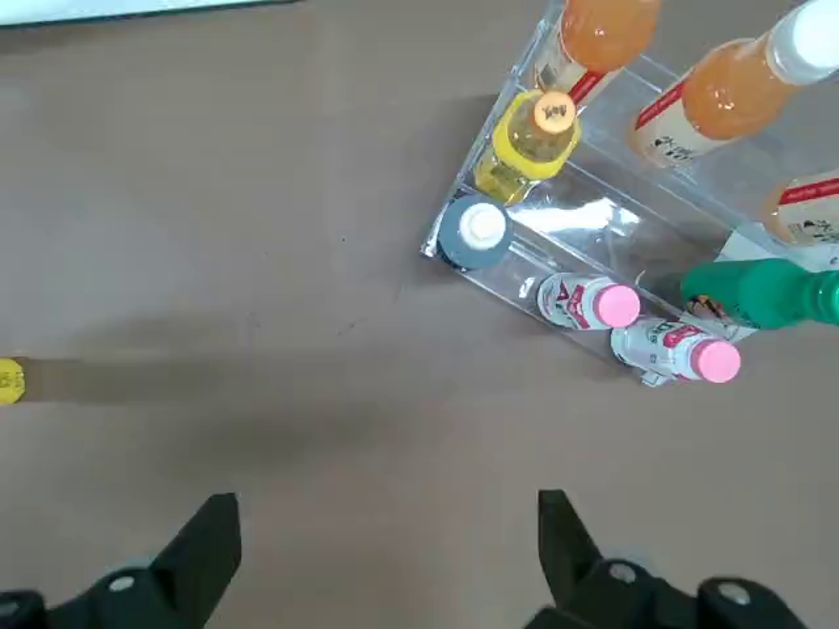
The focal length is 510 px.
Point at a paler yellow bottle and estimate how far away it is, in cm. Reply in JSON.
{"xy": [538, 131], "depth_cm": 35.0}
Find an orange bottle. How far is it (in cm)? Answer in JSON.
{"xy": [743, 81], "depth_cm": 30.7}
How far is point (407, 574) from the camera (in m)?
0.685
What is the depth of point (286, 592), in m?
0.686
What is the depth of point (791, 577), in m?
0.684
